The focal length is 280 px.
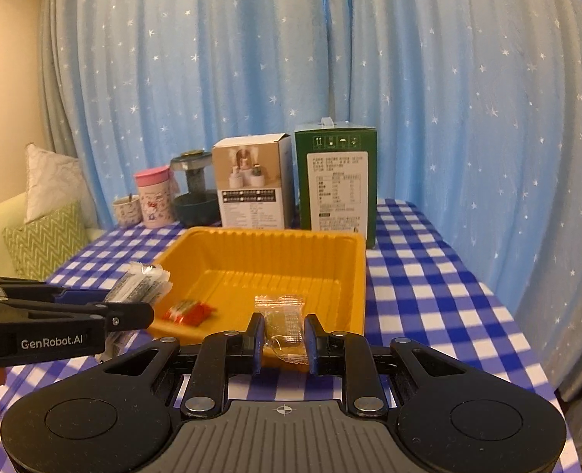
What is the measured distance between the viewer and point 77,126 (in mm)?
1038

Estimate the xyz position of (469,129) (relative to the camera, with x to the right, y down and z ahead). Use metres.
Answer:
(0.457, -0.281, 0.599)

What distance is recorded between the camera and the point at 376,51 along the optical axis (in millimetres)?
569

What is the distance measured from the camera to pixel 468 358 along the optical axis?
0.254 m

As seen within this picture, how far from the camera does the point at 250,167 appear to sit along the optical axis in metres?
0.529

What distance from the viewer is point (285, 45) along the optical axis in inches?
23.24

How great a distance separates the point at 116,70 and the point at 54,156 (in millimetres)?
575

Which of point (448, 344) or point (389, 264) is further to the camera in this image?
point (389, 264)

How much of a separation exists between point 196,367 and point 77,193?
4.797 ft

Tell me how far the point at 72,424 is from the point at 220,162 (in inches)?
21.25

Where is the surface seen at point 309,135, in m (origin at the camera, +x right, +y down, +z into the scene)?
(0.028, -0.152, 0.414)

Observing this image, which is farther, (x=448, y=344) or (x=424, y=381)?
(x=448, y=344)

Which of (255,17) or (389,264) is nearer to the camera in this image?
(389,264)

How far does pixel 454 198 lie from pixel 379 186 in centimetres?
22.0

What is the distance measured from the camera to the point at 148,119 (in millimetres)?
919

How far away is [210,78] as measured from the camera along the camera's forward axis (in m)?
0.775

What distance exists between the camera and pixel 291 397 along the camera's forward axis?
0.245 meters

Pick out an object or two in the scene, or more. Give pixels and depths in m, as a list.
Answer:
- tray (188, 312): 0.311 m
